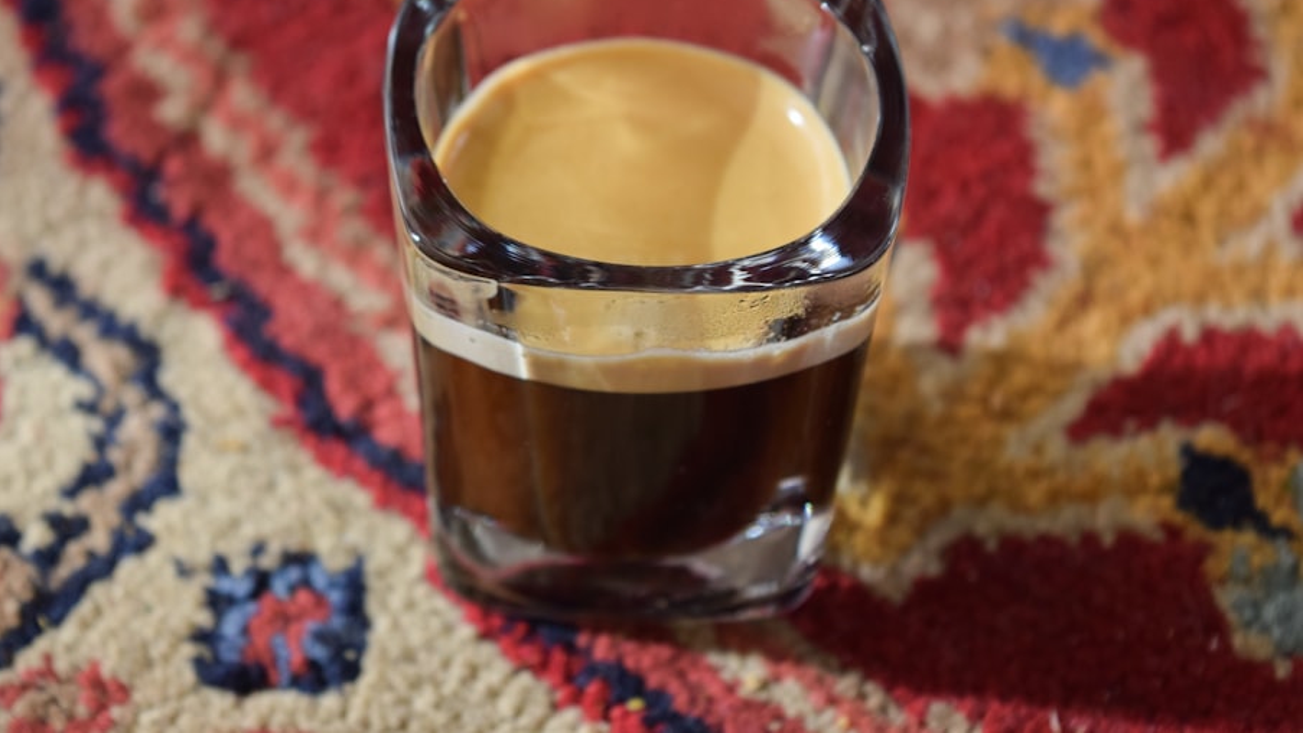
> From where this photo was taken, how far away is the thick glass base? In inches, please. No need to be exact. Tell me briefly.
That's 11 inches.
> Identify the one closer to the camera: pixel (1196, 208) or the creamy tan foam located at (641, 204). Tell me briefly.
The creamy tan foam located at (641, 204) is closest.
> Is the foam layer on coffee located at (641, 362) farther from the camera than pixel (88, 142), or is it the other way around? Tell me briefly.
That's pixel (88, 142).
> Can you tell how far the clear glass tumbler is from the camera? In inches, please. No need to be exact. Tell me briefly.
Approximately 10 inches.
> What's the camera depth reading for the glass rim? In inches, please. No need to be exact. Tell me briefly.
It's about 10 inches away.
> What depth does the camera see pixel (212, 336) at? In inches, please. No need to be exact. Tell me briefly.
Somewhere near 12 inches.
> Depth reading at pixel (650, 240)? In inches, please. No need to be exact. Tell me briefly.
10 inches.
